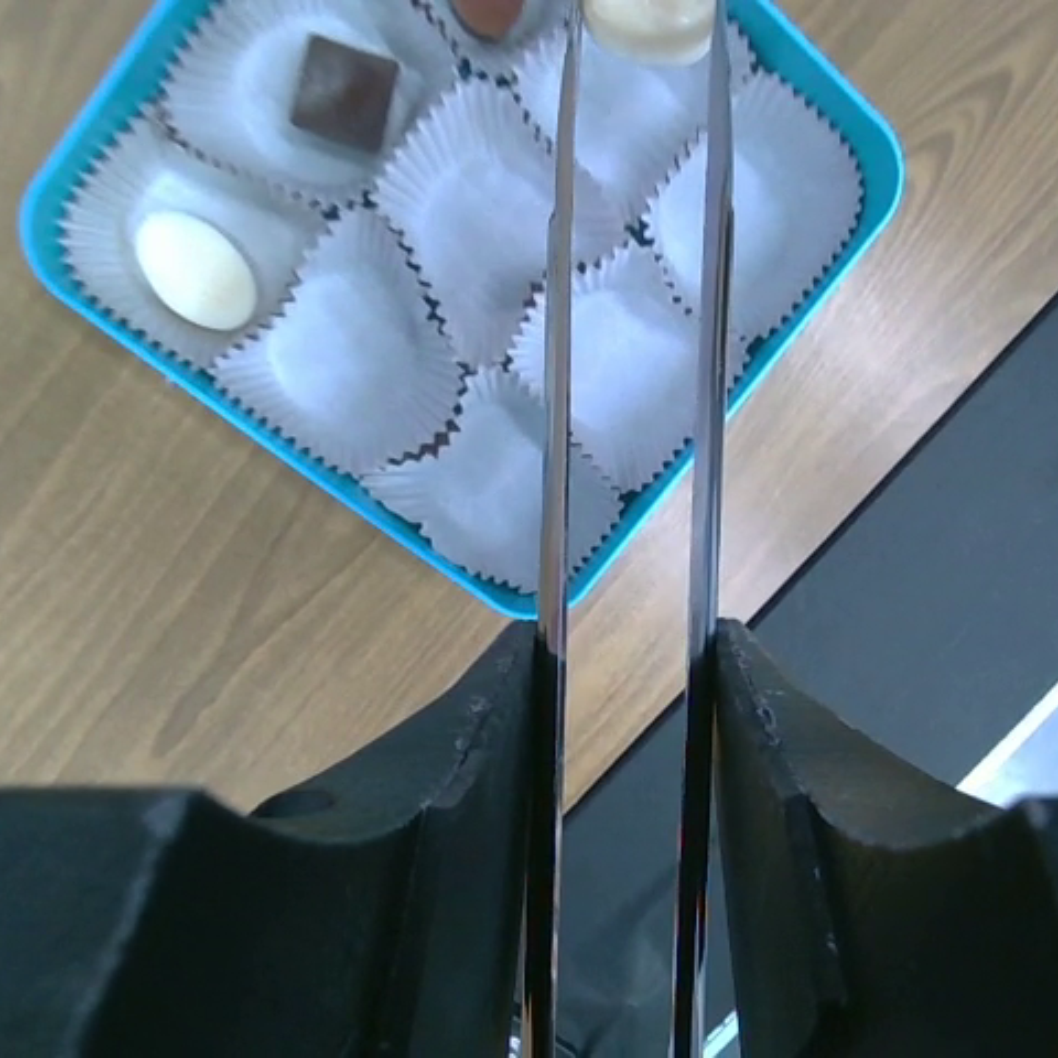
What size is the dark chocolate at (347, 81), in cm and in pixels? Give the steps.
Actual size ≈ 2.8 cm
Endpoints: (333, 141), (356, 49)
Size in the image = √((356 - 333)² + (141 - 49)²) = 95 px
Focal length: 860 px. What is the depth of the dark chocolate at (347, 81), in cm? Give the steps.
Depth = focal length · actual size / size in the image = 860 · 2.8 / 95 = 25.3 cm
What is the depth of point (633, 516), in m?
0.28
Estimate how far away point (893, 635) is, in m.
0.35
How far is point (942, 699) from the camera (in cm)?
35.5
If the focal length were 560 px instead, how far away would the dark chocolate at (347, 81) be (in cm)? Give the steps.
Depth = focal length · actual size / size in the image = 560 · 2.8 / 95 = 16.5 cm
